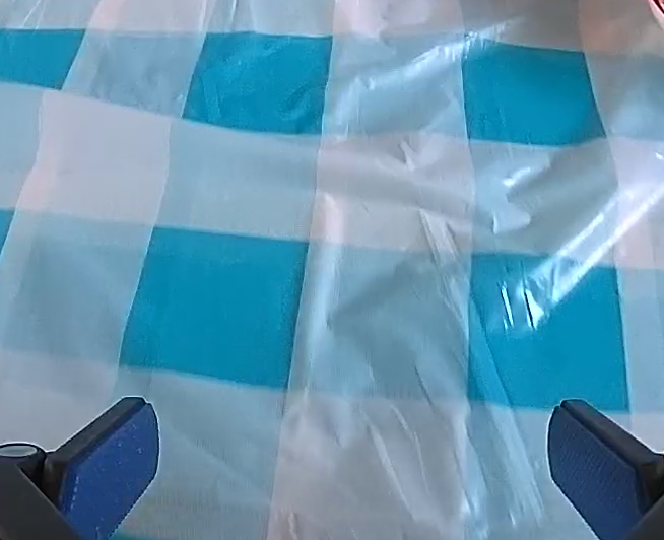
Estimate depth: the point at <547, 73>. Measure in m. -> 0.297 meters
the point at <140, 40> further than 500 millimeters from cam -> no
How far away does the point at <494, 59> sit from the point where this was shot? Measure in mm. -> 300 millimeters
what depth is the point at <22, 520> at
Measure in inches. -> 3.2 inches
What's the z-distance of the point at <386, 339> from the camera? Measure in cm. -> 24.0 centimeters
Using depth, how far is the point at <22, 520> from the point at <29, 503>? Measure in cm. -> 0.4 centimeters
